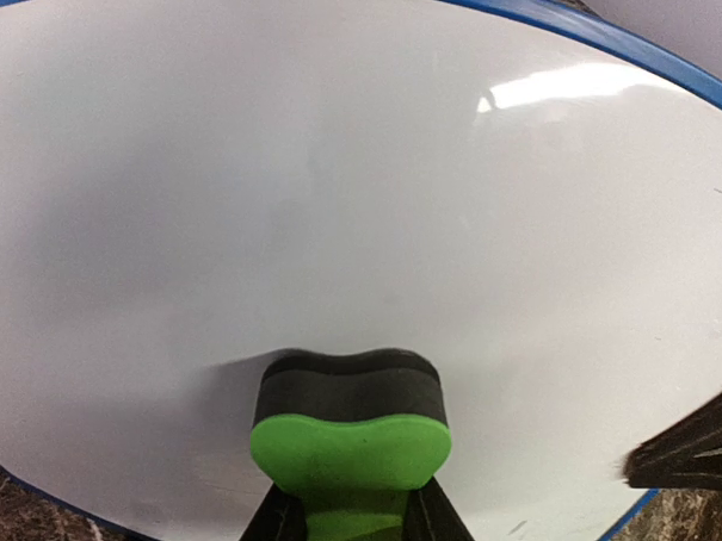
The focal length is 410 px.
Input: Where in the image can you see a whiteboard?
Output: <333, 196>
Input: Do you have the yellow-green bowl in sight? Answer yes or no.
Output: no
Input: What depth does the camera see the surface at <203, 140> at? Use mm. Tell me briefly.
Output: Looking through the camera, the surface at <203, 140> is about 68 mm away.
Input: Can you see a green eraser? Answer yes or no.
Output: yes
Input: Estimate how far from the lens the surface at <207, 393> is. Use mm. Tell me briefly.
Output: Relative to the camera, the surface at <207, 393> sits at a depth of 92 mm.
